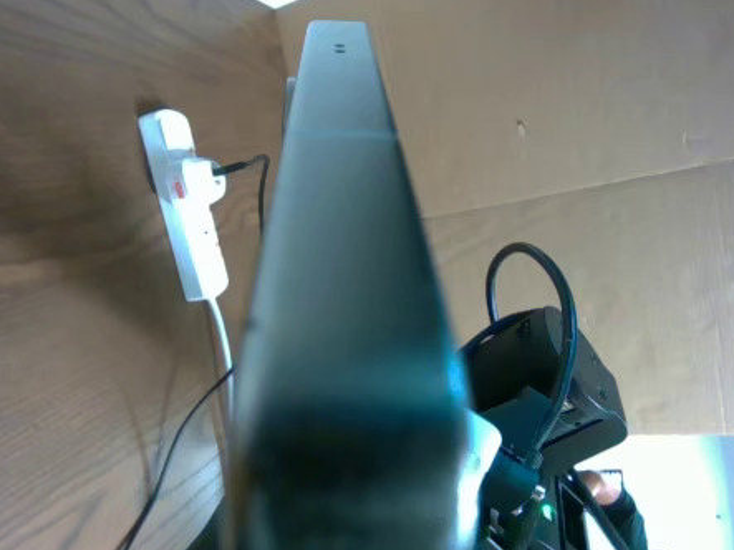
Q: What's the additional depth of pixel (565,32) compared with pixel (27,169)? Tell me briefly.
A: 39.1 cm.
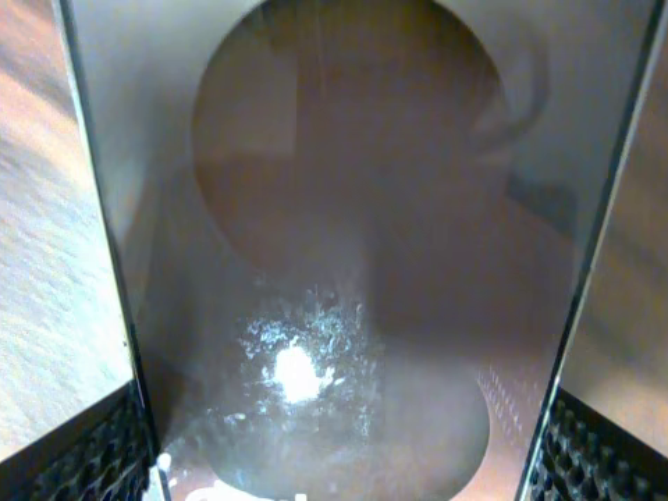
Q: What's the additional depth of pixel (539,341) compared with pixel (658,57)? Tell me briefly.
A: 2.1 cm.
